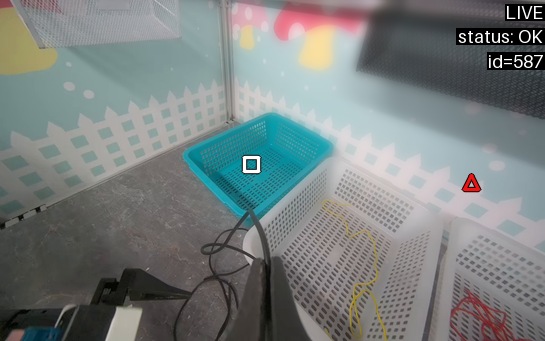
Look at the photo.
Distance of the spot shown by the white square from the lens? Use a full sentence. The distance from the camera to the spot shown by the white square comes out to 625 millimetres.
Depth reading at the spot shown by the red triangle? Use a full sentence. The camera depth at the spot shown by the red triangle is 421 millimetres.
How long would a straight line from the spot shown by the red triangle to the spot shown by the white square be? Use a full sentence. The straight-line distance between the spot shown by the red triangle and the spot shown by the white square is 544 millimetres.
